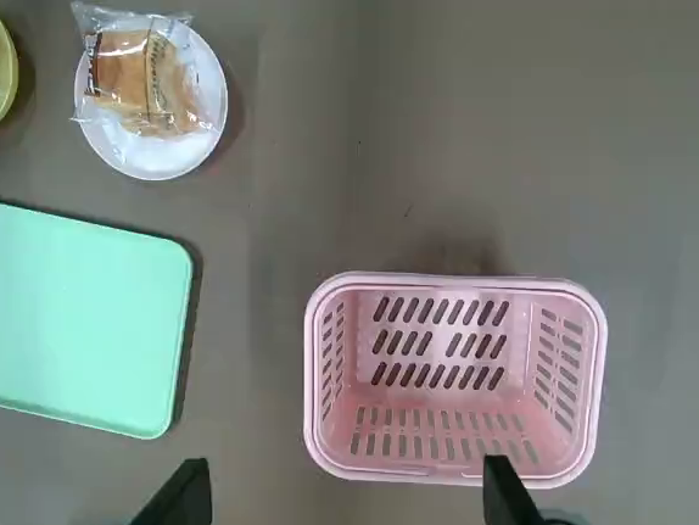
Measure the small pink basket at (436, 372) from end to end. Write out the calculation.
Physical size ~ 27.5 cm
Edges: (305, 373), (601, 386)
Size in the image = sqrt((601 - 305)**2 + (386 - 373)**2) = 296 px
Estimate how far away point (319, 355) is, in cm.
44.9
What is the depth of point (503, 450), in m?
0.494
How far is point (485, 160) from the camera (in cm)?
54.9
